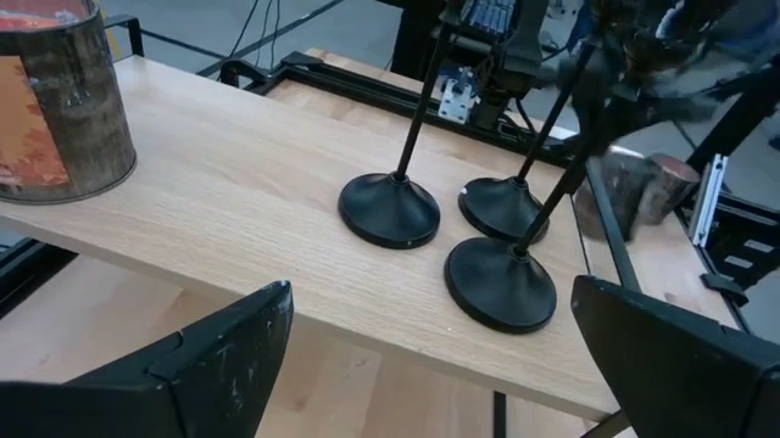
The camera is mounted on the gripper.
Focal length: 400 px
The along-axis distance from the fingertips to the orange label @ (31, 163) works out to 9.0cm.
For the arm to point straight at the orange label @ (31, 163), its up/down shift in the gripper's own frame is 1.8cm up.
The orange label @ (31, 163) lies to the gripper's left.
